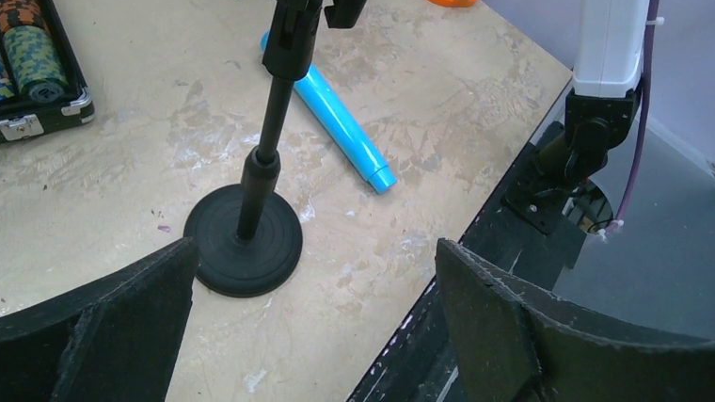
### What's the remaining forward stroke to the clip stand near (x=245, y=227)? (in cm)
11.7 centimetres.

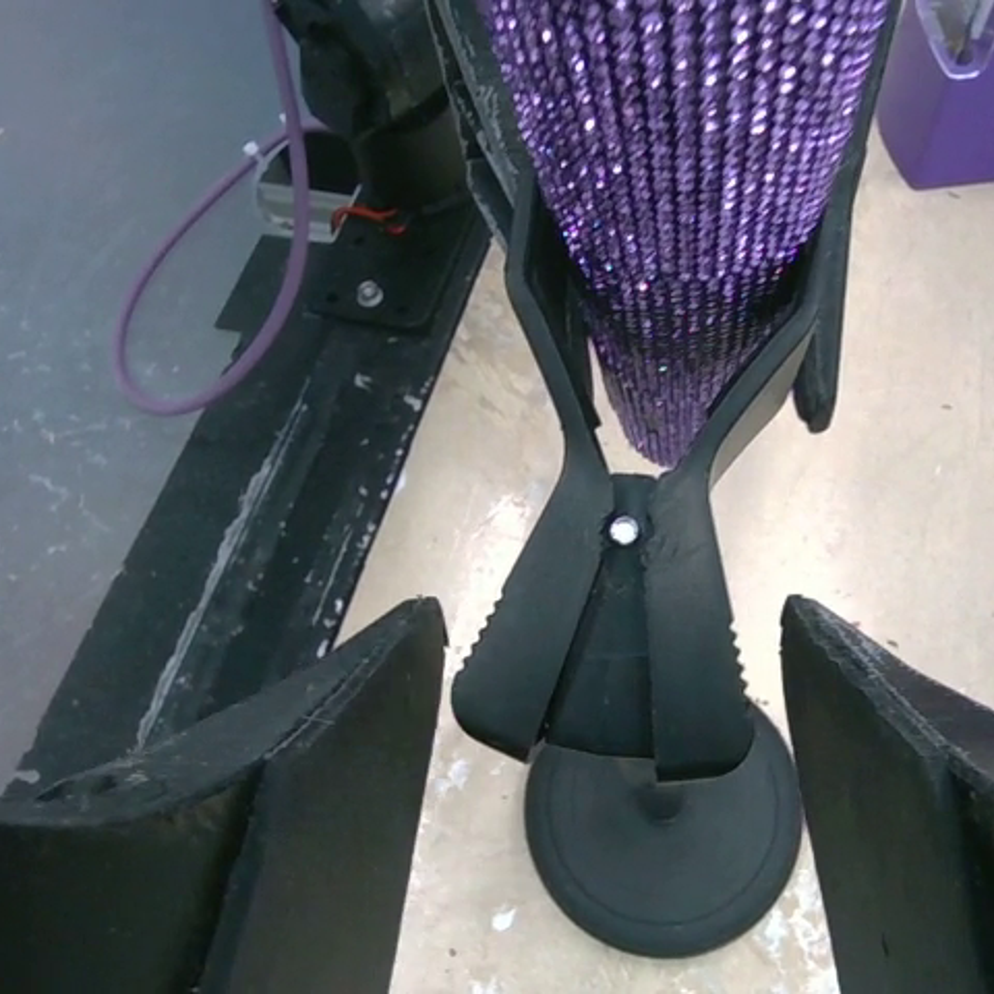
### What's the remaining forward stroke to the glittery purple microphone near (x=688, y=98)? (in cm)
2.6 centimetres.

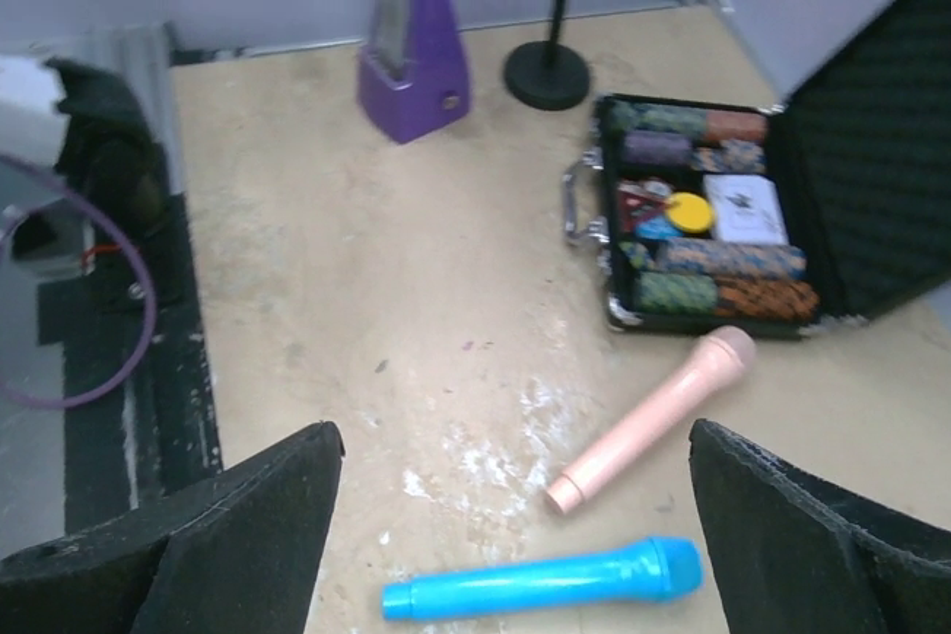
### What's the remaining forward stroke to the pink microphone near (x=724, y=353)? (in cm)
30.0 centimetres.

